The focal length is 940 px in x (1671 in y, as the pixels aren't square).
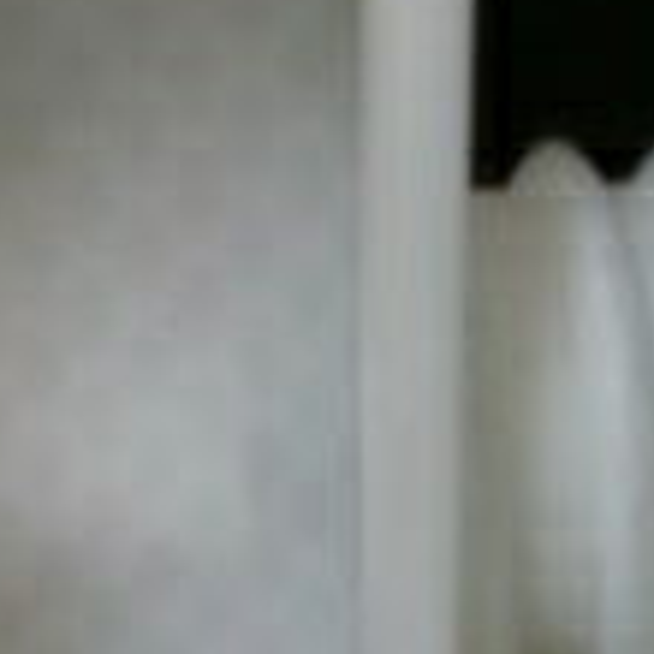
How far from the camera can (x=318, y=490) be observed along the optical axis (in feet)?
0.33

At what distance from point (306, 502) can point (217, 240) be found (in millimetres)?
19

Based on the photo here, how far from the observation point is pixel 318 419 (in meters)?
0.10

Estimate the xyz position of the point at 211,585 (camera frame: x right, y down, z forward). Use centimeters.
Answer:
(-1.3, 1.6, 10.3)

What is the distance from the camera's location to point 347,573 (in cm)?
10.1

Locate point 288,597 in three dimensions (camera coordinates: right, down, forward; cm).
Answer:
(-0.4, 1.7, 10.3)

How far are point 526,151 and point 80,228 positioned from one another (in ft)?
0.15

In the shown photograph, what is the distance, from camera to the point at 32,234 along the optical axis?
9.6cm

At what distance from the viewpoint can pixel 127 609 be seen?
10.3 cm

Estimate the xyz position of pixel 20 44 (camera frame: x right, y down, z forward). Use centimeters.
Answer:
(-3.0, -1.6, 9.3)

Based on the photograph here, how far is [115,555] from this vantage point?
0.10 m

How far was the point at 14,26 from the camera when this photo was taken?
0.09 metres

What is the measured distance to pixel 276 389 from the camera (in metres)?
0.10

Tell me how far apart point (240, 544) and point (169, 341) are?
0.049ft

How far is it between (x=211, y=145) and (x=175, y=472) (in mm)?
21

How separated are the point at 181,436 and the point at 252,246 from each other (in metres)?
0.01

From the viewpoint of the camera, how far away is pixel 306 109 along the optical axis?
9.2 centimetres
